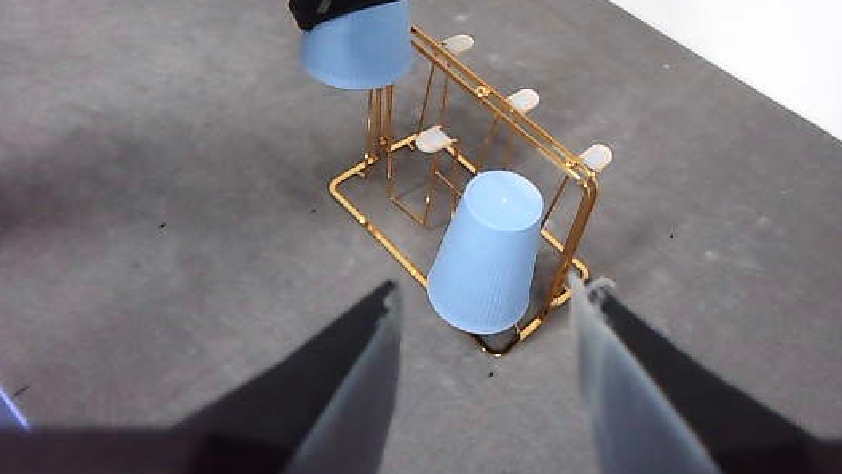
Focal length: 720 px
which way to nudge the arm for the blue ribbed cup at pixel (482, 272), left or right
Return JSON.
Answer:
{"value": "left"}
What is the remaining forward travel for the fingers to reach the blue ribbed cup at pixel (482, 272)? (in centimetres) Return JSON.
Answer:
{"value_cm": 33.3}
